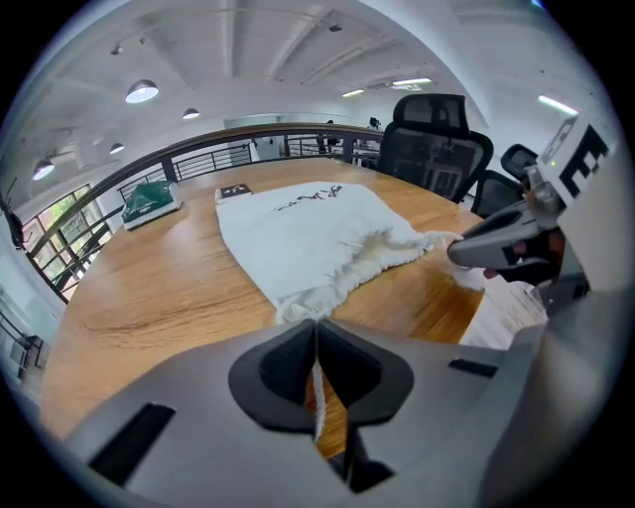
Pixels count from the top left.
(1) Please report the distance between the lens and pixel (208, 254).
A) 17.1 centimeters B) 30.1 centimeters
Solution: A
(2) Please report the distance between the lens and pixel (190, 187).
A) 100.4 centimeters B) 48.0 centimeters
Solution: B
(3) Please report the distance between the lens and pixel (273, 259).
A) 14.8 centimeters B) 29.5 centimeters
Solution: A
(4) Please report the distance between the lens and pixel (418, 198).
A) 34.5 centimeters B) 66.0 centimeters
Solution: A
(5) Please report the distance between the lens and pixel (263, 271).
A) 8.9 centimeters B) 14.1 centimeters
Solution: B
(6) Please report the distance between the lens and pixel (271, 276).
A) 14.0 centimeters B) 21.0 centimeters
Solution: A
